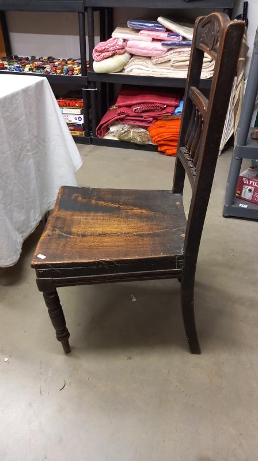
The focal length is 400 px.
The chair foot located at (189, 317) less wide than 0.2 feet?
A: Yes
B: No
A
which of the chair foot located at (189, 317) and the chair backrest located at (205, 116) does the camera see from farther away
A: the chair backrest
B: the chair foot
B
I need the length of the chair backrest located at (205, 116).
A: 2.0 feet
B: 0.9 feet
A
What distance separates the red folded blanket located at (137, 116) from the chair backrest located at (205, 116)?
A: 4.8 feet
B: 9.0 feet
A
